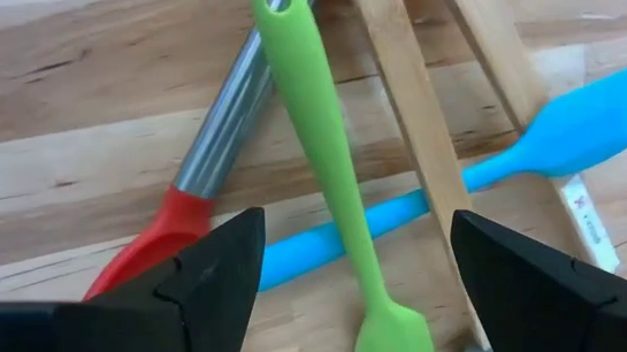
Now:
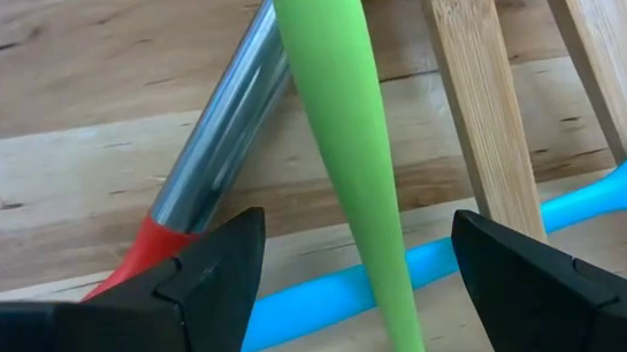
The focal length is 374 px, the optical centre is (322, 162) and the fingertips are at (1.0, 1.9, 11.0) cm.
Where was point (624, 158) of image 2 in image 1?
[522, 132]
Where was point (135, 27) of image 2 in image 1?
[157, 46]
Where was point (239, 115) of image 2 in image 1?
[237, 111]
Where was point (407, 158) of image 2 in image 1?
[367, 139]
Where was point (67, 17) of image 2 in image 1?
[107, 41]
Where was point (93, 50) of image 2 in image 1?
[126, 64]
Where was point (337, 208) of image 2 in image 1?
[313, 179]
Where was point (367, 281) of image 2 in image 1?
[338, 235]
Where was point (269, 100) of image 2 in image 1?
[259, 99]
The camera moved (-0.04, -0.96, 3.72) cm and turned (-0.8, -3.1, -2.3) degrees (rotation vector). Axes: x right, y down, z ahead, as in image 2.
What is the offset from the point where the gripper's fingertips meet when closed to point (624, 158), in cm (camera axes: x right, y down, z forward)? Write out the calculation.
Match in image 1: (522, 132)
Lens distortion: small
Corrected for the turn = (522, 132) rotated by (0.8, 3.1, 2.3) degrees = (550, 134)
Parallax in x = 550 − 624 = -74 px
Pixels from centre = 550 − 322 = 228 px
Depth = (focal length × move right − pixels from centre × move ahead) / parallax = (374 × (-0.04) − 228 × 3.72) / (-74) = (-14.96 − 848.16) / (-74) = -863.12 / (-74) = 11.7 cm
Right of the camera ≈ 9.6 cm
Down from the camera ≈ -0.1 cm
From the fingertips = (right, down, depth) − fingertips = (9.6, -0.1, 11.7) − (1.0, 1.9, 11.0) = (8.6, -2.0, 0.7) cm
Is that point where the fingertips would close? no
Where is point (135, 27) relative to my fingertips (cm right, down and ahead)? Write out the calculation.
Match in image 1: (157, 46)
Lens distortion: small
Corrected for the turn = (157, 46) rotated by (0.8, 3.1, 2.3) degrees = (185, 37)
Parallax in x = 185 − 135 = 50 px
Pixels from centre = 185 − 322 = -137 px
Depth = (focal length × move right − pixels from centre × move ahead) / parallax = (374 × (-0.04) − (-137) × 3.72) / 50 = (-14.96 − (-509.64)) / 50 = 494.68 / 50 = 9.9 cm
Right of the camera = (x − centre x) × depth / focal length = (135 − 322) × 9.9 / 374 = -5.0 cm
Down from the camera = (y − centre y) × depth / focal length = (27 − 162) × 9.9 / 374 = -3.6 cm
From the fingertips = (right, down, depth) − fingertips = (-5.0, -3.6, 9.9) − (1.0, 1.9, 11.0) = (-6.0, -5.5, -1.1) cm
Is that point where the fingertips would close? no
